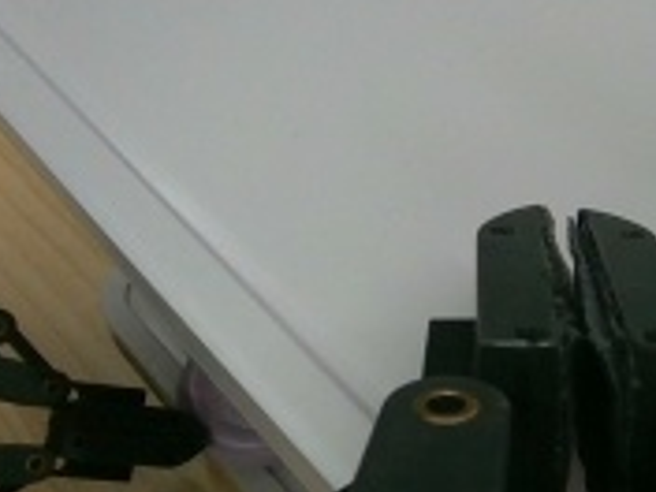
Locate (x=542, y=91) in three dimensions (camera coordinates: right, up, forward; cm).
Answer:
(3.7, 2.7, 13.6)

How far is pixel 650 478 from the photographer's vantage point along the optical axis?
0.232ft

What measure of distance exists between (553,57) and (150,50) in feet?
0.239

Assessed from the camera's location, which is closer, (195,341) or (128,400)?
(195,341)

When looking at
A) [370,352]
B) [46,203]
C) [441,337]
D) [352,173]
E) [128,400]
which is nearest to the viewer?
[441,337]

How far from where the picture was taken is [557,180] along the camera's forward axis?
12.3cm

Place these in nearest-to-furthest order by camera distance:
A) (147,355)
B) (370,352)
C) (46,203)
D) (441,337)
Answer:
(441,337)
(370,352)
(147,355)
(46,203)

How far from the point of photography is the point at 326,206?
126 mm

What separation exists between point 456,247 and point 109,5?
89mm

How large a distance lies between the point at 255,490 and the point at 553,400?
215 millimetres

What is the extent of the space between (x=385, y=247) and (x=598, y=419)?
48 millimetres

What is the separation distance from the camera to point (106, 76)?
15.2cm

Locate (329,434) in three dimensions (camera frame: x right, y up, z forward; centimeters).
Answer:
(0.1, -2.3, 10.2)

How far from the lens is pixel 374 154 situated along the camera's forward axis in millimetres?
132

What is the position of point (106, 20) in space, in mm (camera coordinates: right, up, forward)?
(-41, 43, 162)

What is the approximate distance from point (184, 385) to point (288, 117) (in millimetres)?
170

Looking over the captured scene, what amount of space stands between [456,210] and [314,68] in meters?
0.041

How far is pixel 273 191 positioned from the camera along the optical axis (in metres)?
0.130

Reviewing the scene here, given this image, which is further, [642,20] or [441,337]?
[642,20]

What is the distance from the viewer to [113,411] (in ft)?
0.821

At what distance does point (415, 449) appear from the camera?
0.064 m

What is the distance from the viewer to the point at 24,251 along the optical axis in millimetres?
358

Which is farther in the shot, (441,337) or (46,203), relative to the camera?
(46,203)
